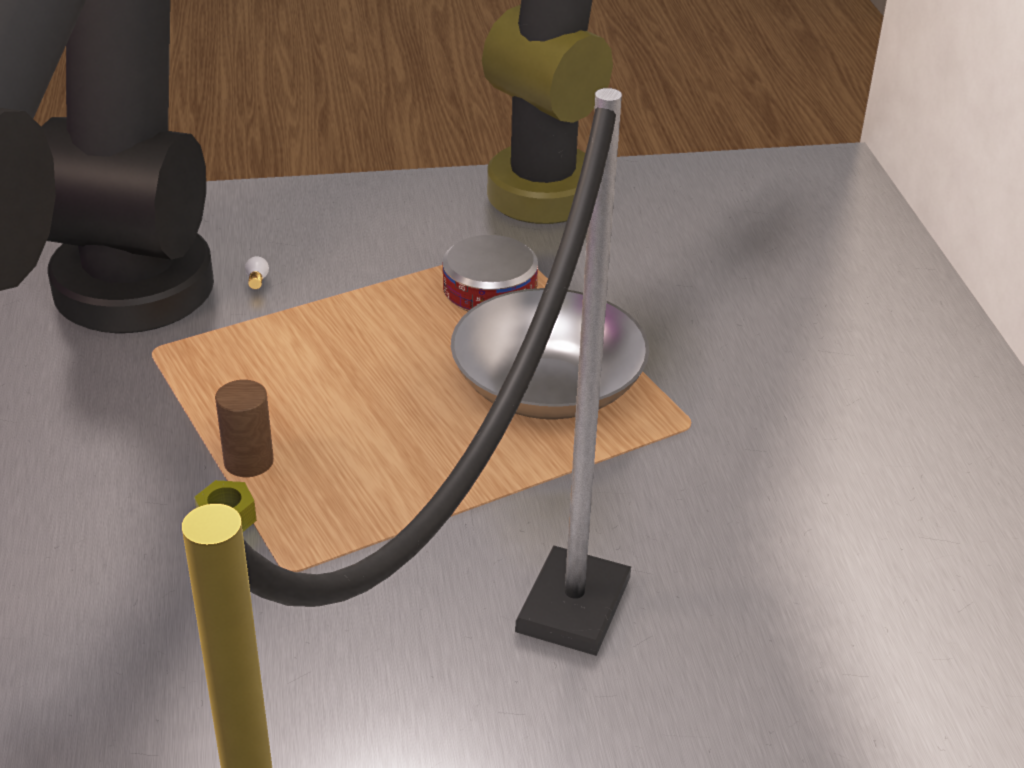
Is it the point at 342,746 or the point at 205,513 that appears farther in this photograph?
the point at 342,746

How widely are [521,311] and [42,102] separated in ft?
8.664

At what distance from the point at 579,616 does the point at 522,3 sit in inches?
23.99

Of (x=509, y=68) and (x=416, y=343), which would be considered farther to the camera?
(x=509, y=68)

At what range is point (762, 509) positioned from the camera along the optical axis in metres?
1.104

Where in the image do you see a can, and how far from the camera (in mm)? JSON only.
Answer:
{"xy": [487, 269], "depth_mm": 1286}

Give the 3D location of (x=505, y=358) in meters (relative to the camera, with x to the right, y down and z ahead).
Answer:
(-0.005, -0.021, 1.232)

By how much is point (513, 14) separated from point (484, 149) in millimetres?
2062

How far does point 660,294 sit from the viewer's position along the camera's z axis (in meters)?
1.327

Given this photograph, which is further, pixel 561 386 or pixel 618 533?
pixel 561 386

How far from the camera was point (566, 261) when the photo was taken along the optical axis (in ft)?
2.525

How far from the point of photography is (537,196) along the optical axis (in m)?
1.395

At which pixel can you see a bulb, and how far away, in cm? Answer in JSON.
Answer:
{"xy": [256, 271], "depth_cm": 131.3}

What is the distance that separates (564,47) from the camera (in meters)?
1.313

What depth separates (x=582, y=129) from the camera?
137.60 inches

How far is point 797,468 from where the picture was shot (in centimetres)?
114.2

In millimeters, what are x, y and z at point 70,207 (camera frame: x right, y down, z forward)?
(-364, -146, 1207)

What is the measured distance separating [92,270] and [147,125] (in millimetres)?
142

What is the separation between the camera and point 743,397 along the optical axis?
1.211 m
